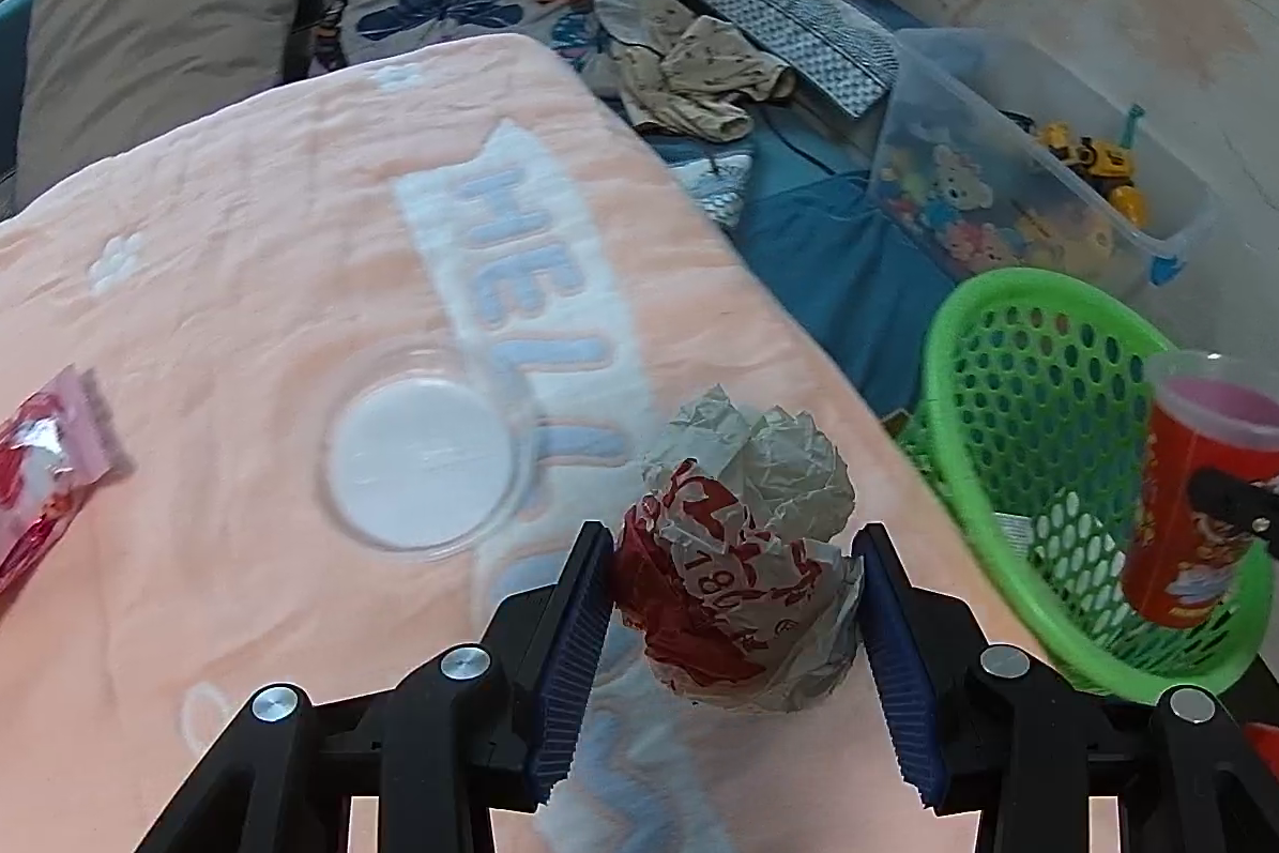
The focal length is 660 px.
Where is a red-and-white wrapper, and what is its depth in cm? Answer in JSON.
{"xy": [739, 599], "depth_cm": 10.1}
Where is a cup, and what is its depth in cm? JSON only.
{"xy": [1232, 415], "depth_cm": 21.7}
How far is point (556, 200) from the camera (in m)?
0.334
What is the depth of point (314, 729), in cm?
6.1
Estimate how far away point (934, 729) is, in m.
0.068
